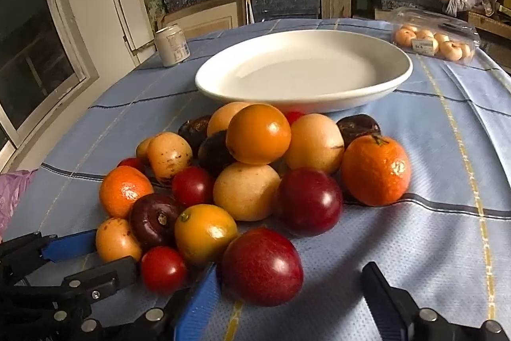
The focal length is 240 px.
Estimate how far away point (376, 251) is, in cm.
13.5
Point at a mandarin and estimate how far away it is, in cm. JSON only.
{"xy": [375, 171], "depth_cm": 13.4}
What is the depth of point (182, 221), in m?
0.124
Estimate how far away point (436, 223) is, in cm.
14.1
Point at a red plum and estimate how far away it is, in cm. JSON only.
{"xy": [262, 266], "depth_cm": 10.8}
